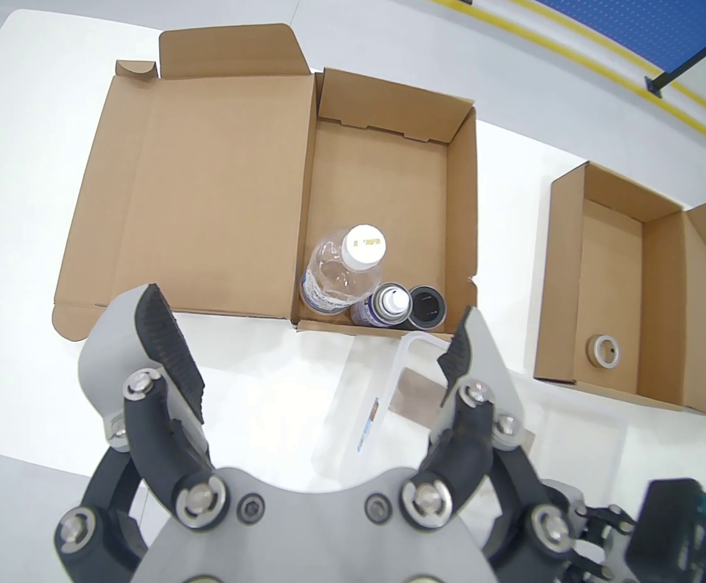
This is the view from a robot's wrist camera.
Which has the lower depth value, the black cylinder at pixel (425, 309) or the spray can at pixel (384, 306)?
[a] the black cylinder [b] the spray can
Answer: b
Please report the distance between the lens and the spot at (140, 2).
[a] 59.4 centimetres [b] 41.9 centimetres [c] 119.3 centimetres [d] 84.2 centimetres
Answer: c
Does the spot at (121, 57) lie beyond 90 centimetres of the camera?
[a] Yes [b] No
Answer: b
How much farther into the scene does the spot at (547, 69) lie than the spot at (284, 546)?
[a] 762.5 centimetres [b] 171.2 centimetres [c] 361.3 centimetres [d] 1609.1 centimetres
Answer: b
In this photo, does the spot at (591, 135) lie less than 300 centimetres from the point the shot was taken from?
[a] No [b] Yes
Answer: b
